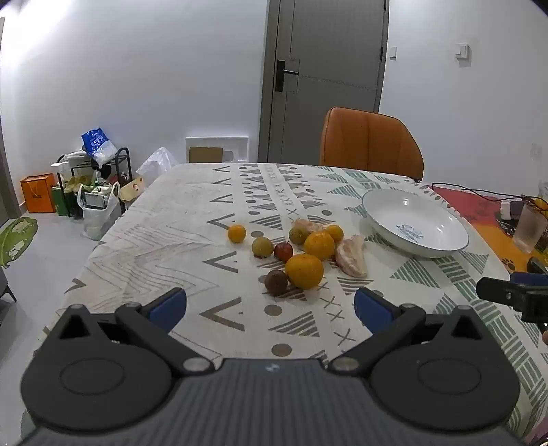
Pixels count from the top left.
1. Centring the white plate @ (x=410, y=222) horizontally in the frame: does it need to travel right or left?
left
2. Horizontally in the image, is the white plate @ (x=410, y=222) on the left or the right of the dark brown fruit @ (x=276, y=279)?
right
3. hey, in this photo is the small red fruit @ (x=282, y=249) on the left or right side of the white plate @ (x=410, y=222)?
left
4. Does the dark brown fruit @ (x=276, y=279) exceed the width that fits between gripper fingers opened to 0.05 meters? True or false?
false
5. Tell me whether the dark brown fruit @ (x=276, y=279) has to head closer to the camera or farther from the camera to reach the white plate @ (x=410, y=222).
farther
